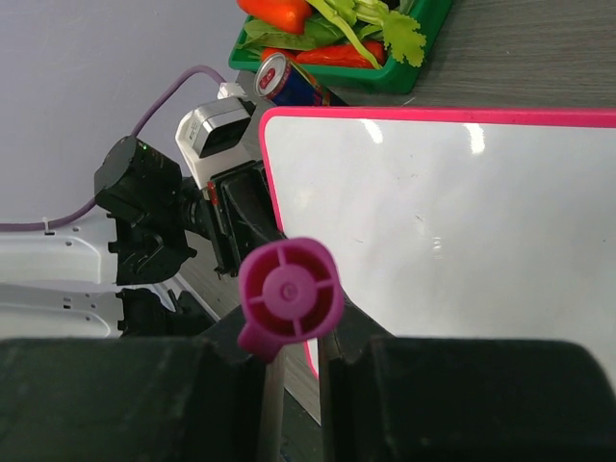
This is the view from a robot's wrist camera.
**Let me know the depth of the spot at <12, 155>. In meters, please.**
The depth is 0.614 meters.

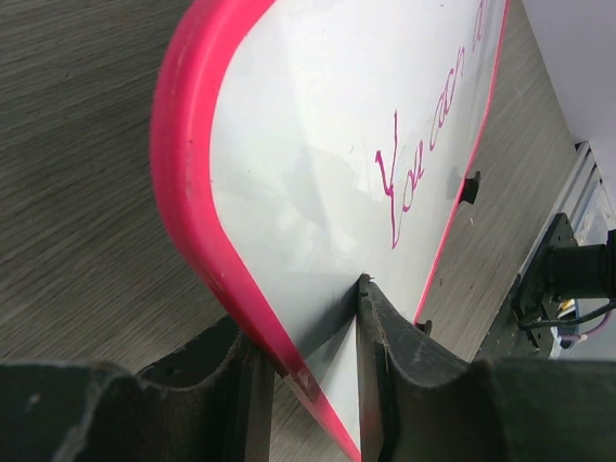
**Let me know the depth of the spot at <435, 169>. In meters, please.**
The depth is 0.234 meters.

